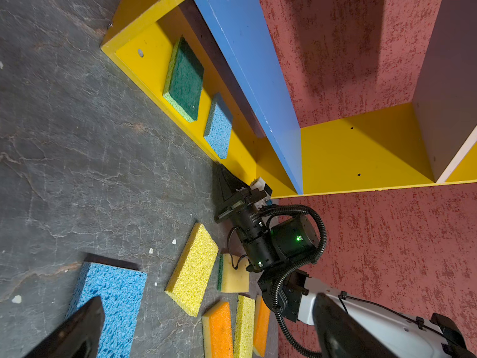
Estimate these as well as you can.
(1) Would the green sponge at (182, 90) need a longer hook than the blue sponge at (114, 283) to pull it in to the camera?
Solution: Yes.
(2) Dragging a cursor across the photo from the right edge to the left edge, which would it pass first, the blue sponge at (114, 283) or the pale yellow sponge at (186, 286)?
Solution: The pale yellow sponge.
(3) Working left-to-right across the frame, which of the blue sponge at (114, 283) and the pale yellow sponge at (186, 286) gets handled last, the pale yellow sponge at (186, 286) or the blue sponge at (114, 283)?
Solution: The pale yellow sponge.
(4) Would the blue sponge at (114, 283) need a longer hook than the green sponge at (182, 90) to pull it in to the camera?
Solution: No.
